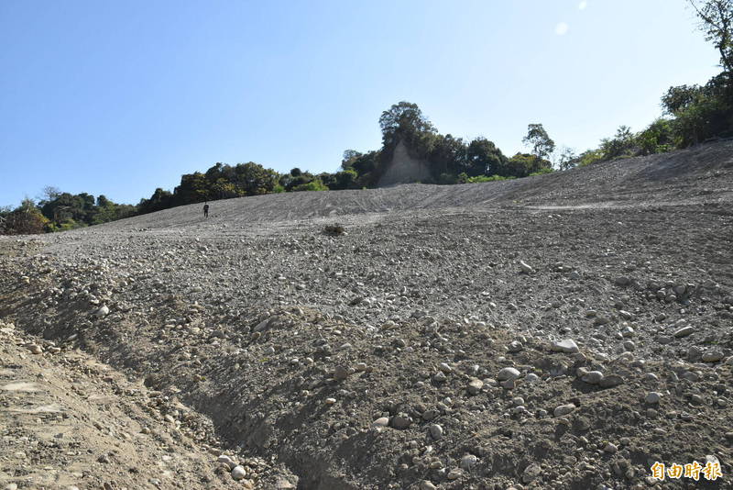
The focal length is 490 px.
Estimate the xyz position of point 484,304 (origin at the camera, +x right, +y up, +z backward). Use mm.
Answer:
(1493, -749, -6266)

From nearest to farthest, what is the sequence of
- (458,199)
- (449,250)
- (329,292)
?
(329,292) < (449,250) < (458,199)

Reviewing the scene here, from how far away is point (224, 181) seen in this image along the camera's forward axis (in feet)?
136

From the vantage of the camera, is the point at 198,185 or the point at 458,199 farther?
the point at 198,185

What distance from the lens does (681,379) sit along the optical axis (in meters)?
3.86

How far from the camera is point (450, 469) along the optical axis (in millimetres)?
3393

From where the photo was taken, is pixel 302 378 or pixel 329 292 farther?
pixel 329 292

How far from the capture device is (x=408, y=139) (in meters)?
48.1

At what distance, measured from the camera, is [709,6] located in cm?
2423

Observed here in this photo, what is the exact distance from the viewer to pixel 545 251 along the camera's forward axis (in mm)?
8266

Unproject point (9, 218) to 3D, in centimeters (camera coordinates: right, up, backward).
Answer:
(-2412, 177, -3341)

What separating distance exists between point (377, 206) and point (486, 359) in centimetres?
1828

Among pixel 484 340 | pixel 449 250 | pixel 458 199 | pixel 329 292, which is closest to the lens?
pixel 484 340

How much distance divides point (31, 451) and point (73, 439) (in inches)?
10.9

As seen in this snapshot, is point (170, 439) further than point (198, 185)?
No

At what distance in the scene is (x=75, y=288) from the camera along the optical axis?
787 centimetres

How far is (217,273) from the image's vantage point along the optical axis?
8.41 m

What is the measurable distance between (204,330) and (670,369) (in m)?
5.04

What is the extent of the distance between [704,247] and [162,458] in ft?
25.2

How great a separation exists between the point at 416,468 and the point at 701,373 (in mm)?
2410

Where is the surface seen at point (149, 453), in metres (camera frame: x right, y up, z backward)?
(-1.69, -1.63, -3.86)

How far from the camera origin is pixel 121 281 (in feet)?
26.5

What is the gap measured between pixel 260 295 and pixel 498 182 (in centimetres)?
1909
